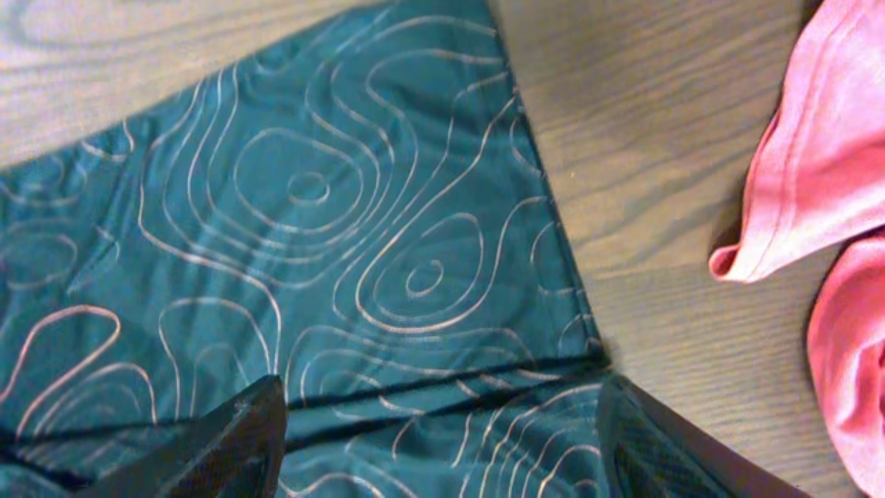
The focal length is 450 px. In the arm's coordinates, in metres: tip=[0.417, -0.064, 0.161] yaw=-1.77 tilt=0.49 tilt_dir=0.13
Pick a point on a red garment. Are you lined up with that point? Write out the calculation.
Red garment: pixel (816, 181)
Going straight down, the gripper lands at: (489, 315)
Gap right in the picture ≈ 0.162 m
Gap up in the picture ≈ 0.071 m
Picture right, in the arm's axes = (cos(yaw), sin(yaw)) = (cos(-1.77), sin(-1.77)) = (-0.198, -0.980)
Picture up, in the arm's axes = (-sin(yaw), cos(yaw)) = (0.980, -0.198)
Move = gap right × picture right + gap up × picture up = 0.162 × (-0.198, -0.980) + 0.071 × (0.980, -0.198) = (0.038, -0.173) m
Target = tip + move = (0.417, -0.064) + (0.038, -0.173) = (0.455, -0.237) m
Distance to move = √(0.038² + (-0.173)²) = 0.177 m
Lined up (within 0.02 m)? 0.177 ≥ 0.02, so no
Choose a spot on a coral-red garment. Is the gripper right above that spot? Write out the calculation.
Coral-red garment: pixel (846, 329)
Going straight down, the gripper lands at: (489, 315)
Gap right in the picture ≈ 0.170 m
Gap up in the picture ≈ 0.000 m
Picture right, in the arm's axes = (cos(yaw), sin(yaw)) = (cos(-1.77), sin(-1.77)) = (-0.198, -0.980)
Picture up, in the arm's axes = (-sin(yaw), cos(yaw)) = (0.980, -0.198)
Move = gap right × picture right + gap up × picture up = 0.170 × (-0.198, -0.980) + 0.000 × (0.980, -0.198) = (-0.034, -0.167) m
Target = tip + move = (0.417, -0.064) + (-0.034, -0.167) = (0.383, -0.231) m
Distance to move = √((-0.034)² + (-0.167)²) = 0.170 m
Lined up (within 0.02 m)? 0.170 ≥ 0.02, so no
